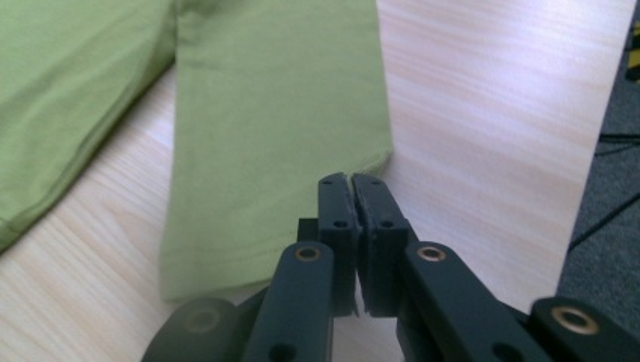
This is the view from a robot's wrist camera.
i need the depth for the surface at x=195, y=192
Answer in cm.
15.4 centimeters
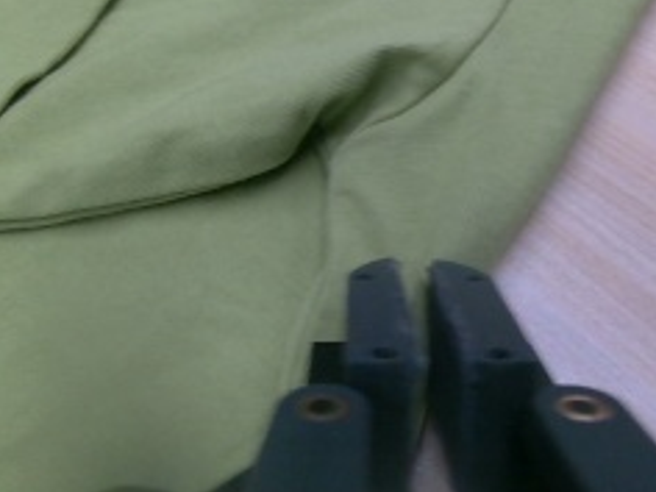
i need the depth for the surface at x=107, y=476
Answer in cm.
9.2 centimeters
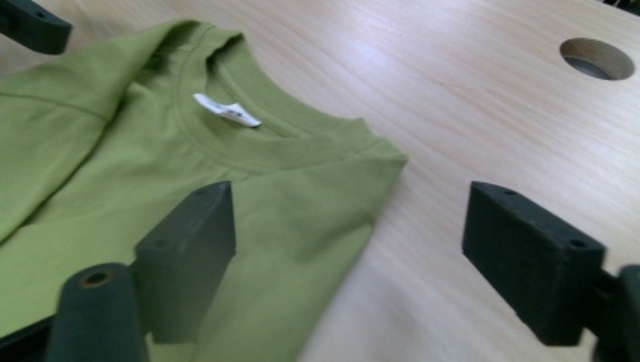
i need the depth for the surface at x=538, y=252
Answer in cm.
7.2 centimeters
